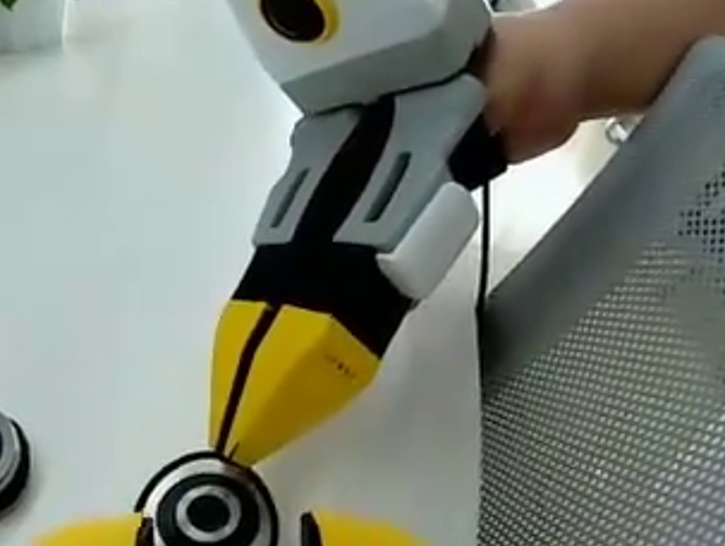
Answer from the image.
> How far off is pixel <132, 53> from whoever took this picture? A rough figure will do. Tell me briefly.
Pixel <132, 53> sits about 57 cm away.
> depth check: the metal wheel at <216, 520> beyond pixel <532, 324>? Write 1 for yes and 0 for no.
0
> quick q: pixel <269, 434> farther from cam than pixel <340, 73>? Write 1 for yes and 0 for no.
0
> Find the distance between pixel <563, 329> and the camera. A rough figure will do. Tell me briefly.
I'd say 23 cm.
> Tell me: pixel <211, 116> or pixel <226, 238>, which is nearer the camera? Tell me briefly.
pixel <226, 238>
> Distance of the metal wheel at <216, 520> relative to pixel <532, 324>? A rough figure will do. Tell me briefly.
Somewhere around 18 cm.
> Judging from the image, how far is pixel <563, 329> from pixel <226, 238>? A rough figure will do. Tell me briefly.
Straight line: 18 cm.
